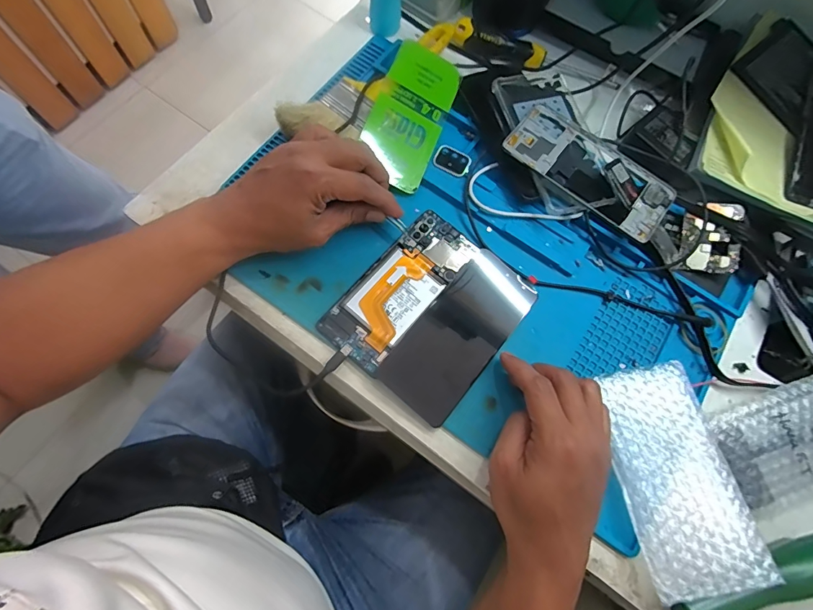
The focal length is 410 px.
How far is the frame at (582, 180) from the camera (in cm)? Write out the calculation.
Edge pixels: (517, 124), (662, 221)
Actual span ≈ 17.0 cm
Span in pixels = √((662 - 517)² + (221 - 124)²) = 174 px
Distance = focal length · actual span / span in pixels = 410 · 17.0 / 174 = 40.1 cm
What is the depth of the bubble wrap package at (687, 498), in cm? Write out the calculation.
Edge pixels: (637, 369), (721, 595)
Actual span ≈ 19.6 cm
Span in pixels = √((721 - 637)² + (595 - 369)²) = 241 px
Distance = focal length · actual span / span in pixels = 410 · 19.6 / 241 = 33.3 cm
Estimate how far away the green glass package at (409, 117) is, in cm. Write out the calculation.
Edge pixels: (441, 56), (389, 183)
Actual span ≈ 13.8 cm
Span in pixels = √((441 - 389)² + (183 - 56)²) = 137 px
Distance = focal length · actual span / span in pixels = 410 · 13.8 / 137 = 41.3 cm
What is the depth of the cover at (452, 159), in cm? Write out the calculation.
Edge pixels: (434, 153), (469, 170)
Actual span ≈ 3.9 cm
Span in pixels = √((469 - 434)² + (170 - 153)²) = 39 px
Distance = focal length · actual span / span in pixels = 410 · 3.9 / 39 = 41.0 cm
